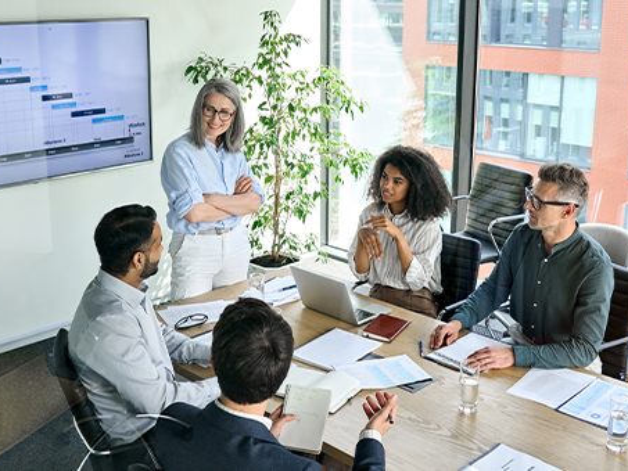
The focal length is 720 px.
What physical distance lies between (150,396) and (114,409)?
0.13 m

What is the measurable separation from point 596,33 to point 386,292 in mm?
2259

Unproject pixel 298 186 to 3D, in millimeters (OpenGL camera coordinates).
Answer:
(-111, 357, -5218)

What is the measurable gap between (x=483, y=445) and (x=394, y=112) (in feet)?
12.8

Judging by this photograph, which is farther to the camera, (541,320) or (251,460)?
(541,320)

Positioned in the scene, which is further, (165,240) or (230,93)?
(165,240)

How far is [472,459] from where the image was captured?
1927 millimetres

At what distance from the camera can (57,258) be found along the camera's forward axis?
4218 millimetres

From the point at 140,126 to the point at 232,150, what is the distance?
3.75 feet

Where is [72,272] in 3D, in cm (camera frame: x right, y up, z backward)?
(-144, -22, -430)

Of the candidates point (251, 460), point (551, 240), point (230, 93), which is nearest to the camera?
point (251, 460)

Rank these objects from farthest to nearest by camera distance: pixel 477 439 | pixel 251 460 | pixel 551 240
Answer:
1. pixel 551 240
2. pixel 477 439
3. pixel 251 460

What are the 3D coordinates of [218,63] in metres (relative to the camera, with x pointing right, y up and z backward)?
(-0.64, 1.16, -4.81)

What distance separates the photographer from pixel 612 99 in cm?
435

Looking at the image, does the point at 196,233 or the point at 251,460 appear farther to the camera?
the point at 196,233

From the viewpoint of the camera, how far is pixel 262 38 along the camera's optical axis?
4989 millimetres

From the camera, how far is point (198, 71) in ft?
15.4

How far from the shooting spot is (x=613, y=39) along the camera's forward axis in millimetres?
4273

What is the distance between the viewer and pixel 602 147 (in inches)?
175

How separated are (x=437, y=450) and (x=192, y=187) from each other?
1.97 m

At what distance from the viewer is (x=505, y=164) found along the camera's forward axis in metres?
4.96

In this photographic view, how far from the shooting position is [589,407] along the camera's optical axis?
2154mm

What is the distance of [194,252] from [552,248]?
167 cm
